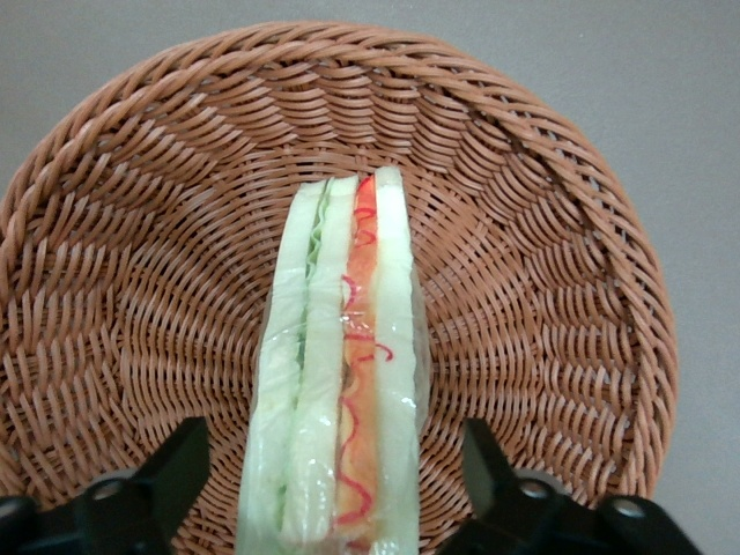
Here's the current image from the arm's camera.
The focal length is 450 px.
[request] The basket at (555,289) to the sandwich at (340,369), how far?
[reply] 12.4 cm
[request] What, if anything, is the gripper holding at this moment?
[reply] Nothing; its jaws are open.
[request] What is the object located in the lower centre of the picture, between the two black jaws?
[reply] It is a wrapped sandwich.
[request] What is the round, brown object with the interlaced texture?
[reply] It is a woven basket.
